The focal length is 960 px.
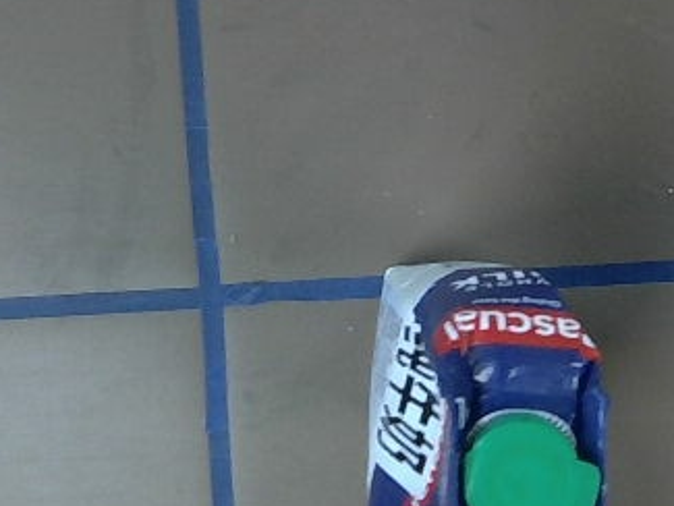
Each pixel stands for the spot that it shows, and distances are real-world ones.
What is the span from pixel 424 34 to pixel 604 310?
0.15 m

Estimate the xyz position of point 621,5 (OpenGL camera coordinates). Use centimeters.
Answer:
(12.6, 11.0, -42.0)

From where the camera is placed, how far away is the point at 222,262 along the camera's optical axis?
0.45 metres

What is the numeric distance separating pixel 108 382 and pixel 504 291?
9.14 inches

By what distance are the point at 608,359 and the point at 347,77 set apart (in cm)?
17.6

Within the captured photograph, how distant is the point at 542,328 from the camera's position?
10.77 inches

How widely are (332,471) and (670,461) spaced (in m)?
0.16

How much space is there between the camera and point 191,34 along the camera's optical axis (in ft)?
1.42

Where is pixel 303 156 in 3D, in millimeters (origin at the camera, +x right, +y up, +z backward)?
(-15, 44, -437)

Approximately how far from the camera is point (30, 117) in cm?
44.1

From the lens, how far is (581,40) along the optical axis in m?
0.42

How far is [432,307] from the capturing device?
30.7 cm

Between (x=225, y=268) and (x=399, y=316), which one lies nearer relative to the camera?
(x=399, y=316)

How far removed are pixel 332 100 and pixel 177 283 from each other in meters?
0.11

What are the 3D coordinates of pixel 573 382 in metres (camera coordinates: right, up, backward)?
(0.065, -0.036, -0.264)

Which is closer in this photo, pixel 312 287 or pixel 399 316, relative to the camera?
pixel 399 316

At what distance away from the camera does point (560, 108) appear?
0.43m

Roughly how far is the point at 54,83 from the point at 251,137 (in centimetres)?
9.1

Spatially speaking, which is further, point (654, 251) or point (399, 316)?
point (654, 251)

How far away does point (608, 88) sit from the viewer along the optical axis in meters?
0.42

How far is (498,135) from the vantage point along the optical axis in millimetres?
430
